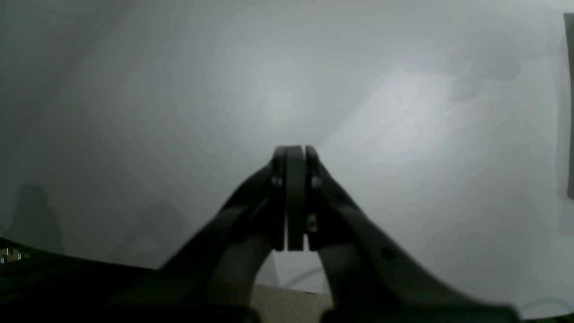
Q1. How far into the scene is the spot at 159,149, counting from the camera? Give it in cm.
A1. Roughly 25.2 centimetres from the viewpoint.

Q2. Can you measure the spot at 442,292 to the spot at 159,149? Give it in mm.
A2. About 267 millimetres.

